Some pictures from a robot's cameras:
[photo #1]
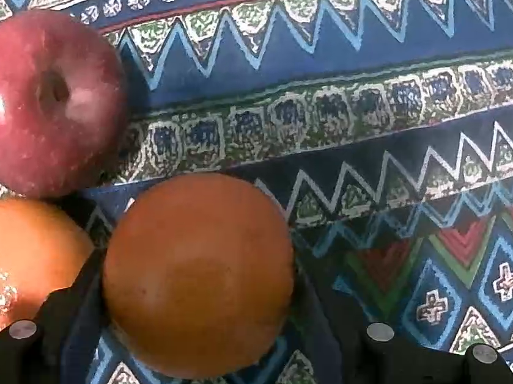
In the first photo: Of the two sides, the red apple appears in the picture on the left.
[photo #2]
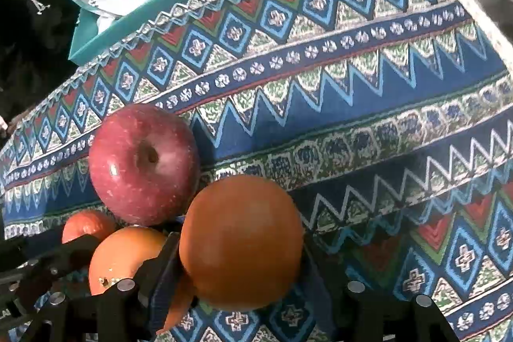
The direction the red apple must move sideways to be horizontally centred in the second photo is right.
